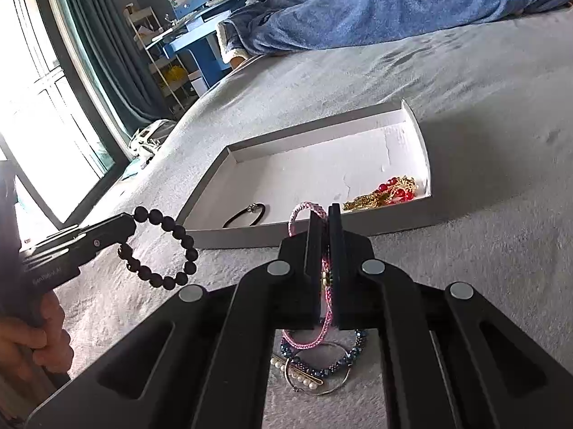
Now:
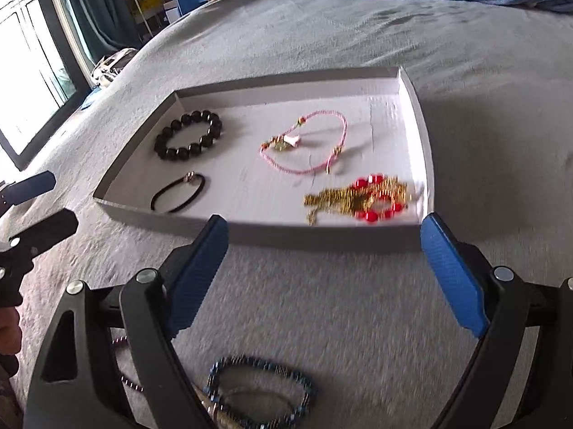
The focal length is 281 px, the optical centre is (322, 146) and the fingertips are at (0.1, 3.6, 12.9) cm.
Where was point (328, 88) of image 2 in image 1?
[351, 127]
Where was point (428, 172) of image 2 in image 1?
[425, 167]
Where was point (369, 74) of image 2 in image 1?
[380, 110]
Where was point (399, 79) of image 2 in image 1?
[403, 109]
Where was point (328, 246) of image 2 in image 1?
[365, 233]
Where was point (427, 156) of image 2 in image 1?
[426, 159]
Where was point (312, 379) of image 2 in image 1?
[363, 326]
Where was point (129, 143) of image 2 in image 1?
[195, 191]
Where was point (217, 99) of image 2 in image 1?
[262, 149]
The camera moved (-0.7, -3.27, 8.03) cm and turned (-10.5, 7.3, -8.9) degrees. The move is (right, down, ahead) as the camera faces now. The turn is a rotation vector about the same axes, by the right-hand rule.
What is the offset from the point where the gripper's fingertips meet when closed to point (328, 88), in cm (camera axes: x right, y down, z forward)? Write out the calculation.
Match in image 1: (351, 127)
Lens distortion: too large to triangulate
Depth ≈ 31.1 cm
Right of the camera ≈ 0.8 cm
Down from the camera ≈ -6.5 cm
From the fingertips = (right, down, depth) - fingertips = (0.8, -6.5, 31.1) - (0.1, 3.6, 12.9) = (0.7, -10.1, 18.2) cm
Between the fingers? no
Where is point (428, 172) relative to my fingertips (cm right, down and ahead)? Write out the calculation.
Match in image 1: (425, 167)
Lens distortion: small
Without the rotation = (425, 167) rotated by (10.5, -7.3, 8.9) degrees = (386, 128)
Disparity in y = 128 - 172 = -44 px
Pixels from centre = 128 - 146 = -18 px
Depth = (focal length × move down - pixels from centre × move ahead) / disparity = (281 × (-3.27) - (-18) × 8.03) / (-44) = (-918.87 - (-144.54)) / (-44) = -774.33 / (-44) = 17.6 cm
Right of the camera ≈ 7.1 cm
Down from the camera ≈ 1.7 cm
From the fingertips = (right, down, depth) - fingertips = (7.1, 1.7, 17.6) - (0.1, 3.6, 12.9) = (7.0, -1.9, 4.7) cm
Between the fingers? no
